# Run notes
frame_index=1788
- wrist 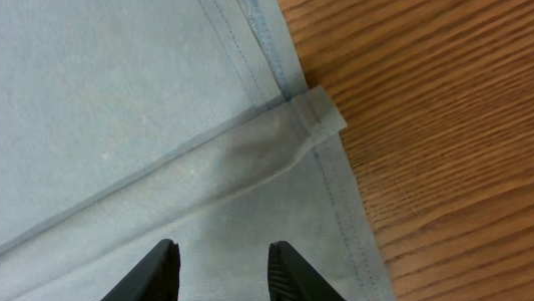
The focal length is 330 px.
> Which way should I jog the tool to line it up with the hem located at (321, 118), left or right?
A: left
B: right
B
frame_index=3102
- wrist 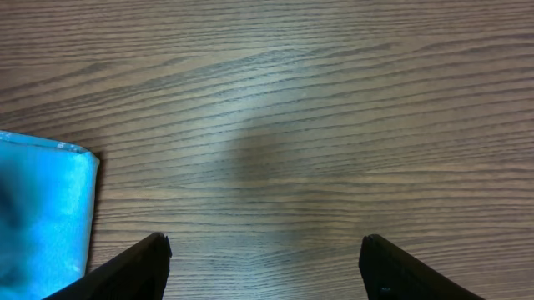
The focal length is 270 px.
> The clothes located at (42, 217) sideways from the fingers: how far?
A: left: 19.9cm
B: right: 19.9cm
A
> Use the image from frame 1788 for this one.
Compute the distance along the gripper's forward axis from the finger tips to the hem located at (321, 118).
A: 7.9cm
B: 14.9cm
A
